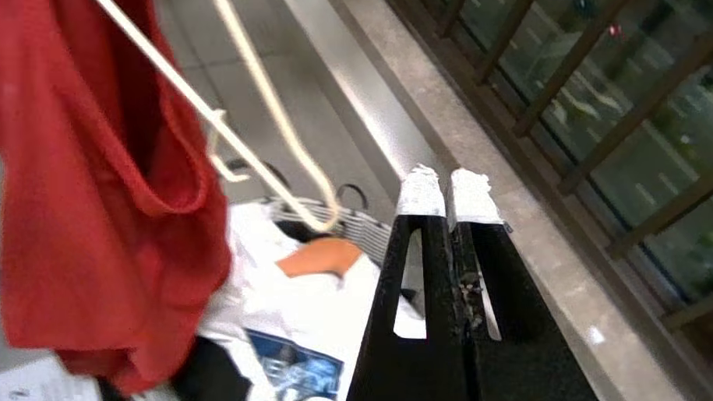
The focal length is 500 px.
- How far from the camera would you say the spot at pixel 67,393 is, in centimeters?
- About 57.8 cm from the camera.
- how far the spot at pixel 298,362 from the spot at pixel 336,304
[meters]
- Best guess: 0.084 m.
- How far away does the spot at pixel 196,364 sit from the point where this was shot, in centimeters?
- 56.8 cm from the camera.
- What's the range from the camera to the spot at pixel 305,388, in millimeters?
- Estimated at 525 mm.
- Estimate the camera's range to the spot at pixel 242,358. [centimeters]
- About 55.5 cm.
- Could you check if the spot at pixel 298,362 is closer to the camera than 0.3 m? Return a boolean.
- False
